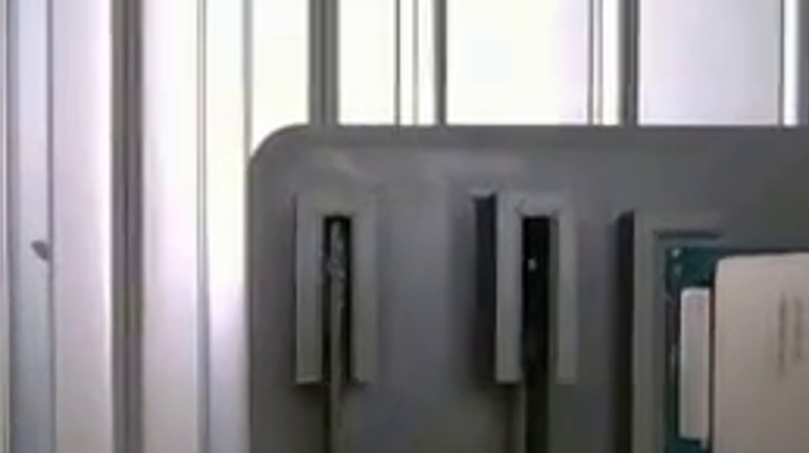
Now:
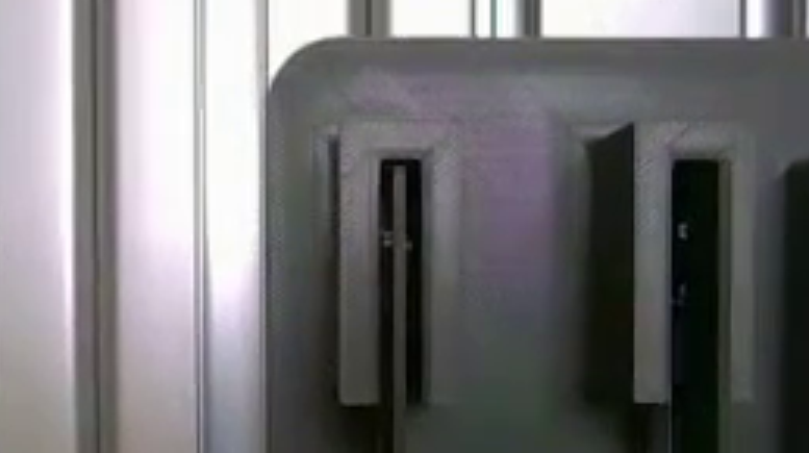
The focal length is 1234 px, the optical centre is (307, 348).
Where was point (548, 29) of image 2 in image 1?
[451, 117]
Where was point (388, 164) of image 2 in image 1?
[329, 219]
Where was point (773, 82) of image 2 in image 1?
[602, 158]
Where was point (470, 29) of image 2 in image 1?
[395, 117]
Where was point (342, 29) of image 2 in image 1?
[303, 118]
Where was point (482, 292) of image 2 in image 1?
[401, 304]
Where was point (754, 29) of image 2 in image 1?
[600, 116]
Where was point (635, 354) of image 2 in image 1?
[497, 349]
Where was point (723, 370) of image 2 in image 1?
[553, 359]
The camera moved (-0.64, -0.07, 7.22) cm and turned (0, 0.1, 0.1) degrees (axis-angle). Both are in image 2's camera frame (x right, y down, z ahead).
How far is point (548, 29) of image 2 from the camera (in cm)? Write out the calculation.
In image 1: (451, 117)
Lens distortion: small
With the camera's turn undone = (451, 117) rotated by (0, -0.1, -0.1) degrees = (448, 117)
Parallax in x = 448 - 548 = -100 px
Pixels from centre = 448 - 307 = 141 px
Depth = (focal length * move right - pixels from centre * move ahead) / parallax = (1234 * (-0.64) - 141 * 7.22) / (-100) = (-789.76 - 1018.02) / (-100) = -1807.78 / (-100) = 18.1 cm
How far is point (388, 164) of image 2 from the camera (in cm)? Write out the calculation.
In image 1: (329, 219)
Lens distortion: small
With the camera's turn undone = (329, 219) rotated by (0, -0.1, -0.1) degrees = (327, 219)
Parallax in x = 327 - 388 = -61 px
Pixels from centre = 327 - 307 = 20 px
Depth = (focal length * move right - pixels from centre * move ahead) / parallax = (1234 * (-0.64) - 20 * 7.22) / (-61) = (-789.76 - 144.4) / (-61) = -934.16 / (-61) = 15.3 cm
